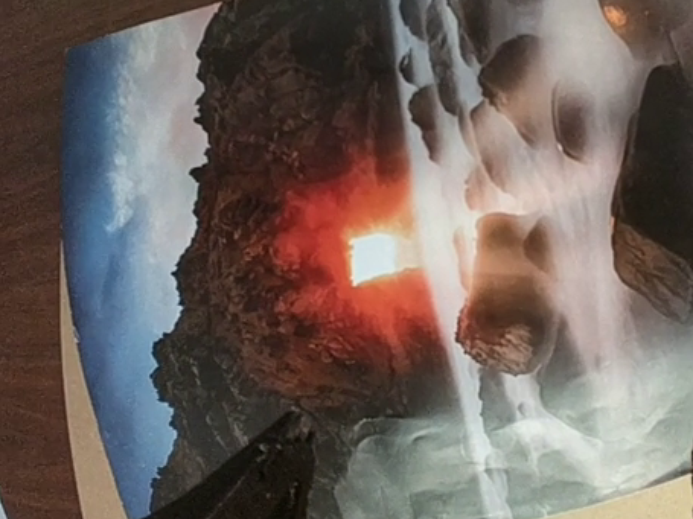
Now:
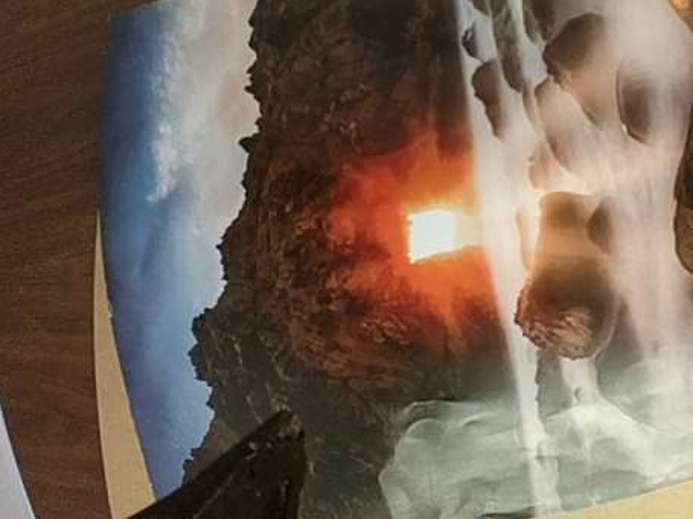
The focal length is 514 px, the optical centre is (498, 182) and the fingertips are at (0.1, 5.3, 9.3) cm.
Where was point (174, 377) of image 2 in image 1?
[138, 399]
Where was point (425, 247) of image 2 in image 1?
[367, 270]
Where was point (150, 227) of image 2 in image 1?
[109, 256]
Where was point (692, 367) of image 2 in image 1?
[636, 380]
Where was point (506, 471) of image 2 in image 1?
[456, 484]
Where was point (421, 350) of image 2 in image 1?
[367, 370]
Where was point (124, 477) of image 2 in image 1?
[96, 497]
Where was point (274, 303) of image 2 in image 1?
[227, 327]
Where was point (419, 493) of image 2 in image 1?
[374, 507]
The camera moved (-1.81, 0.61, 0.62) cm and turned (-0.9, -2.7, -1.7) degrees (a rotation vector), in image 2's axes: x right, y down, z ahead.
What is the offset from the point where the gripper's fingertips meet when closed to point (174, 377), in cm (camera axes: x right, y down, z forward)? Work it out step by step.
Same point in image 1: (138, 399)
Lens distortion: too large to triangulate
Depth by eye ≈ 21.0 cm
Right of the camera ≈ -16.3 cm
Down from the camera ≈ 9.7 cm
Offset = (right, down, depth) - fingertips = (-16.3, 9.7, 21.0) - (0.1, 5.3, 9.3) = (-16.4, 4.4, 11.7) cm
Between the fingers? no
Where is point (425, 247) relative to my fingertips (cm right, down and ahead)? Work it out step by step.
Same point in image 1: (367, 270)
Lens distortion: too large to triangulate
Depth by eye ≈ 22.6 cm
Right of the camera = (x - centre x) * depth / focal length = (425 - 498) * 22.6 / 514 = -3.2 cm
Down from the camera = (y - centre y) * depth / focal length = (247 - 182) * 22.6 / 514 = 2.9 cm
Offset = (right, down, depth) - fingertips = (-3.2, 2.9, 22.6) - (0.1, 5.3, 9.3) = (-3.3, -2.4, 13.3) cm
Between the fingers? no
